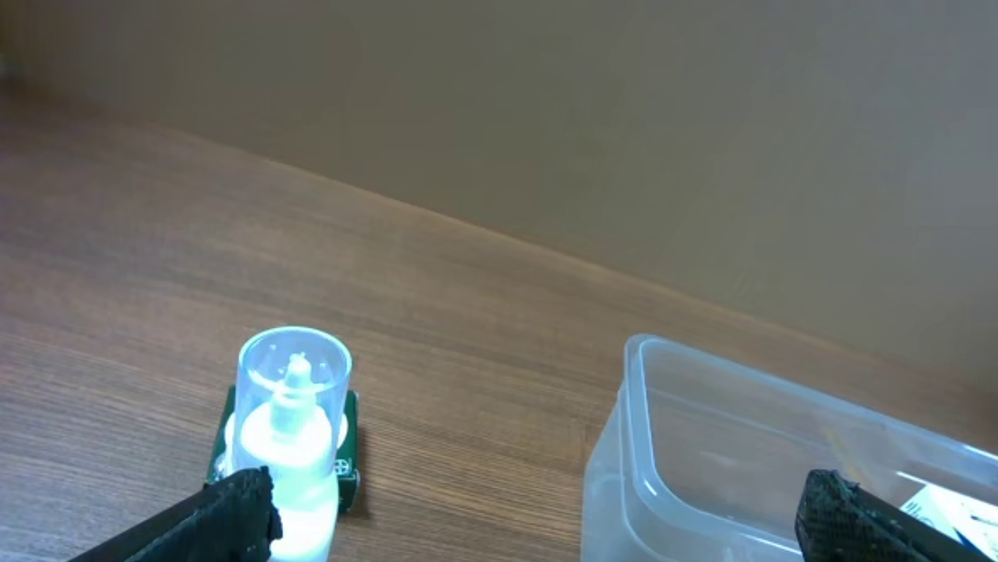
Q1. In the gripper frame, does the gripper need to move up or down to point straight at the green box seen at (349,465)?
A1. Down

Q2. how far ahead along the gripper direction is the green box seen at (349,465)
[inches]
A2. 5 inches

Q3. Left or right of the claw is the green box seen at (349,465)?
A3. Left

